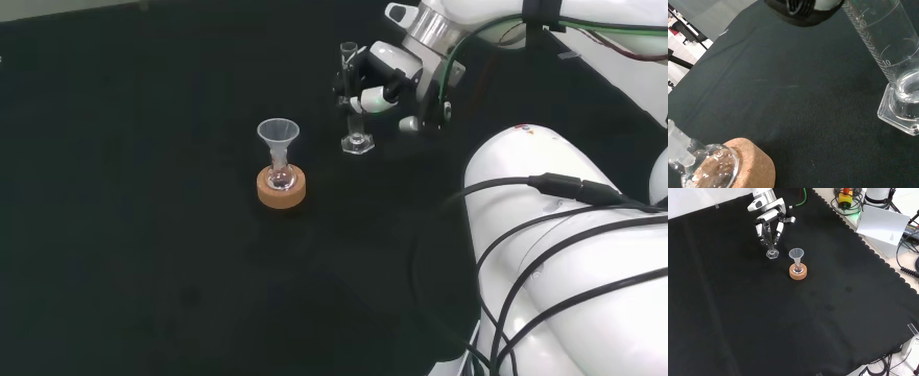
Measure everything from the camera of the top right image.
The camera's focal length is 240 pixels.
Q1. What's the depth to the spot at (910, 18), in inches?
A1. 10.2

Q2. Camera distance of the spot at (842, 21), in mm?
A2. 348

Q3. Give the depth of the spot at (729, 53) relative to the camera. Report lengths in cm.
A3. 59.0

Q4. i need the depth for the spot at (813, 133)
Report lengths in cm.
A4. 21.9

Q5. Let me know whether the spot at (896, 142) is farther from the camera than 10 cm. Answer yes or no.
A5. yes

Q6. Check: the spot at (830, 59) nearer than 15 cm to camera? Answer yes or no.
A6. no

